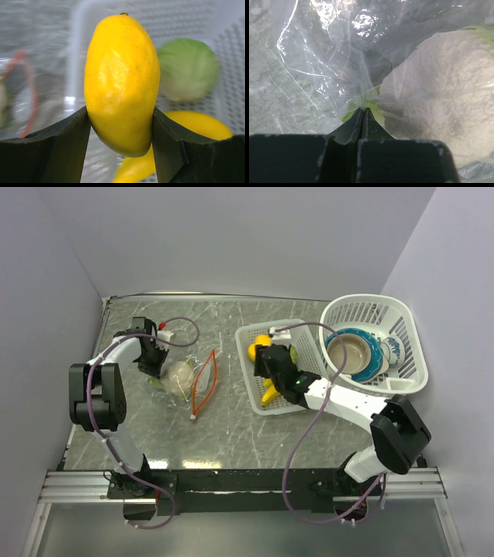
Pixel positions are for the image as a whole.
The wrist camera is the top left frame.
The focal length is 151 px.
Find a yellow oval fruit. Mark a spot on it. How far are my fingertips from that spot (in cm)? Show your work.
Where the fingertips would meet: pixel (119, 109), depth ≈ 14.9 cm
Yellow oval fruit: pixel (122, 83), depth ≈ 10.0 cm
Forward = object depth − fingertip depth = 10.0 − 14.9 = -4.9 cm
Right of the fingertips ≈ 0.3 cm
Down from the fingertips ≈ -2.3 cm
Total distance = √(forward² + right² + down²) = √((-4.9)² + 0.3² + (-2.3)²) = 5.4 cm
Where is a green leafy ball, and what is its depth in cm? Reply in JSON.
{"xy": [187, 68], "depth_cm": 20.8}
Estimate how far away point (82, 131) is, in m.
0.12
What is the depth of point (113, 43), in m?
0.10
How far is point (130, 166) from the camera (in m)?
0.22
